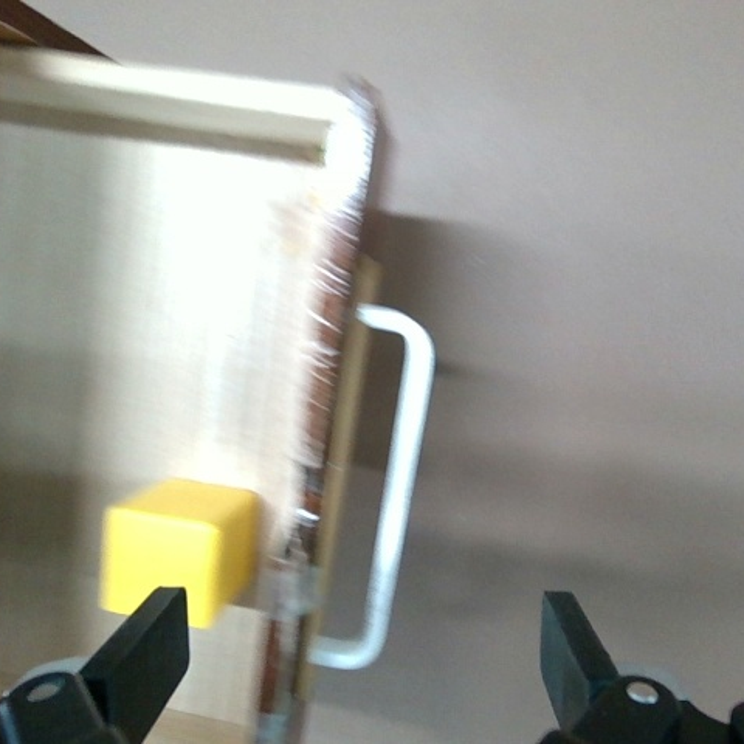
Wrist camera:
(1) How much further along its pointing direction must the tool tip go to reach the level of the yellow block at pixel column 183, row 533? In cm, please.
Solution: 9.3 cm from the fingertips.
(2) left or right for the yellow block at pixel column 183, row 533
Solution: My answer: left.
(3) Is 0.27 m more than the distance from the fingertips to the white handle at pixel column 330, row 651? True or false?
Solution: True.
